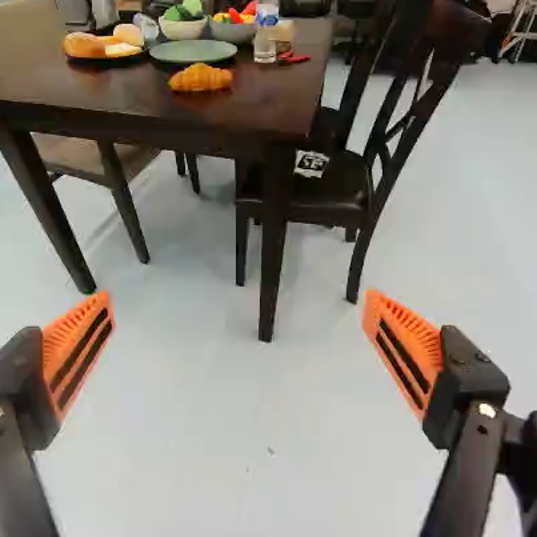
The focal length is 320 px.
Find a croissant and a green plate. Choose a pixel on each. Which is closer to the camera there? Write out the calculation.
Croissant: pixel (200, 76), depth ~ 68.1 cm
Green plate: pixel (181, 52), depth ~ 91.0 cm
Comparison: 68.1 < 91.0
Closer to the camera: croissant
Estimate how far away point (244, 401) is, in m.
0.882
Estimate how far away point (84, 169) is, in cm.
103.5
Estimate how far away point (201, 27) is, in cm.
102.3
